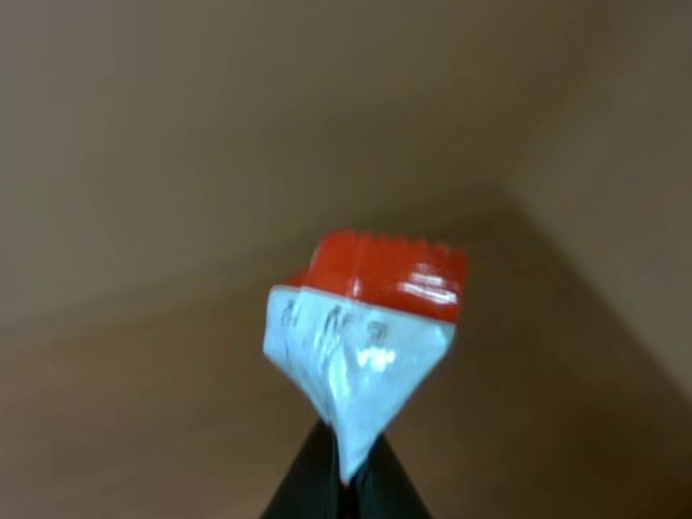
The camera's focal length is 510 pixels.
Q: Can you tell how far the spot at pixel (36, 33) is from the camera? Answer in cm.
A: 19.0
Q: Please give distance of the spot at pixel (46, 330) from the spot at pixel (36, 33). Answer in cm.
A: 18.3
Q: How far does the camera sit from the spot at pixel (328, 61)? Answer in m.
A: 0.281
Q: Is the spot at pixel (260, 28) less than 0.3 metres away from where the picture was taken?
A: Yes.
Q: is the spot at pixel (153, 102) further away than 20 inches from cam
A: No.
